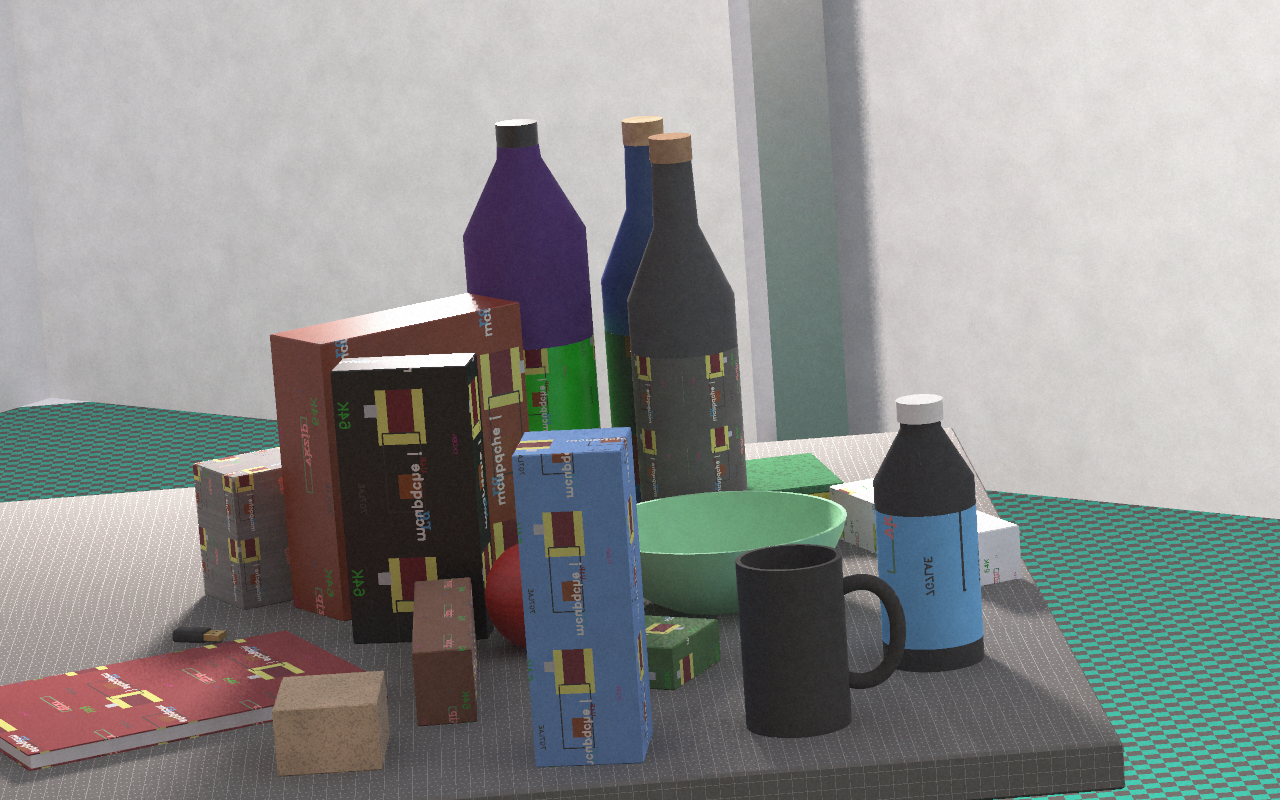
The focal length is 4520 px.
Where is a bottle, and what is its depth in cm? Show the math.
Position in the image: (683, 344)
Edges: (669, 133), (694, 493)
Size in the image = sqrt((694 - 669)**2 + (493 - 133)**2) = 361 px
True size ~ 25.4 cm
Depth = focal length * true size / size in the image = 4520 * 25.4 / 361 = 318.0 cm
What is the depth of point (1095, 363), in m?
6.30
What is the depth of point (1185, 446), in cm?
623.7
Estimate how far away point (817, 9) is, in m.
6.08
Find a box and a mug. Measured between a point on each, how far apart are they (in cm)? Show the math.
Box: at (444, 652), depth ~ 282.9 cm
Mug: at (804, 639), depth ~ 274.3 cm
Difference in the image plane ~ 22.3 cm
Depth difference = 282.9 - 274.3 = 8.6 cm
Total distance = sqrt(difference in the image plane**2 + depth difference**2) = sqrt(22.3**2 + 8.6**2) = 23.9 cm
